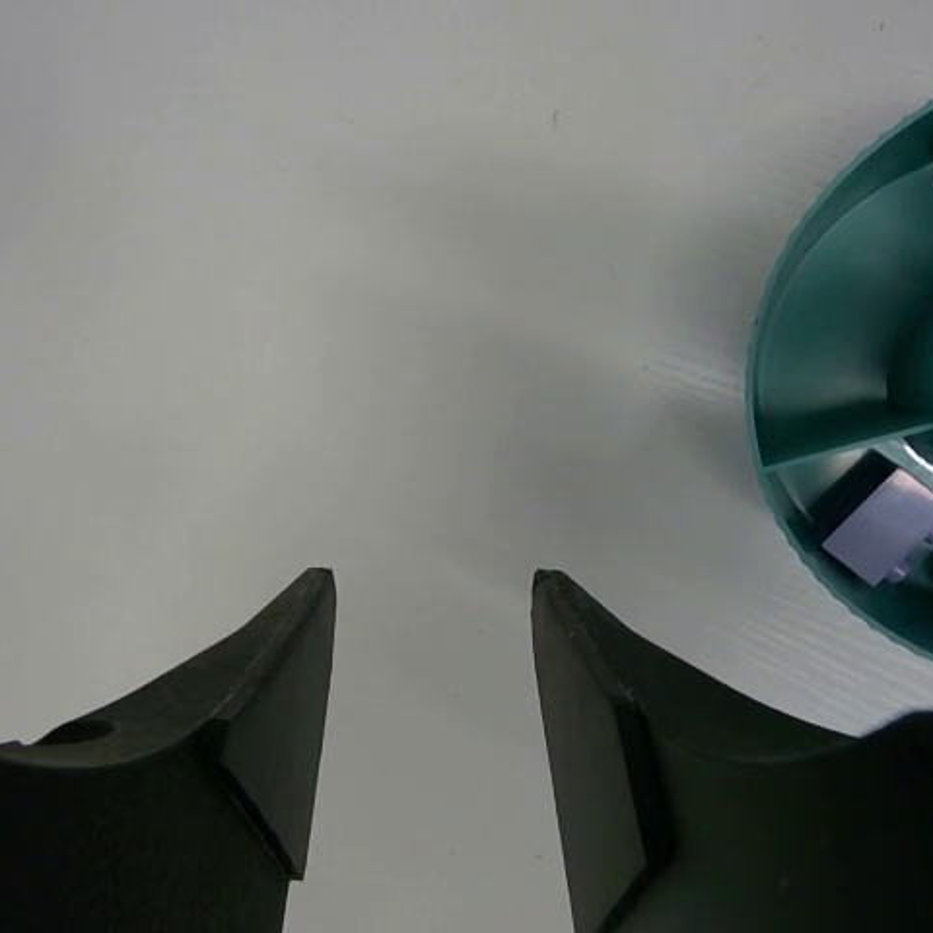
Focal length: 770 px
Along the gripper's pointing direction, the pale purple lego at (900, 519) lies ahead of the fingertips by 5.1 centimetres.
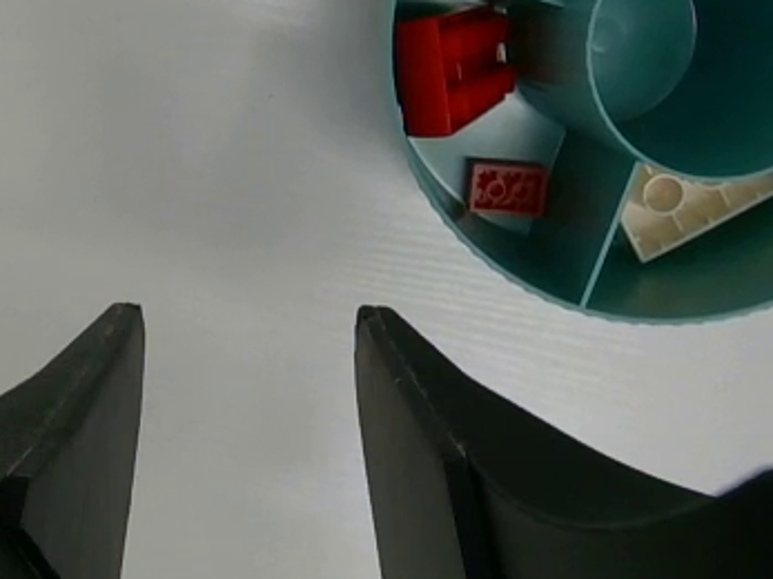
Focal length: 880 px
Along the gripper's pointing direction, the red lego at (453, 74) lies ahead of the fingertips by 10.0 centimetres.
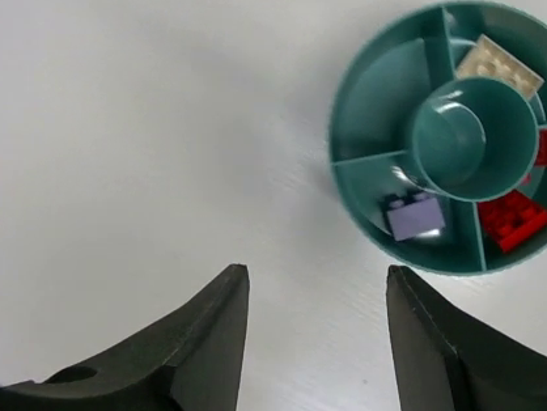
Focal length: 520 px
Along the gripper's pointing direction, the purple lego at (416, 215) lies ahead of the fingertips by 12.0 centimetres.
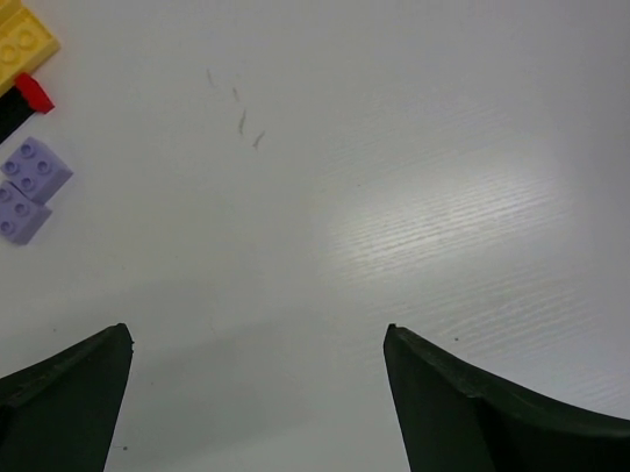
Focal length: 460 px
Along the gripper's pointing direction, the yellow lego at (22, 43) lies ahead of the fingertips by 25.3 centimetres.
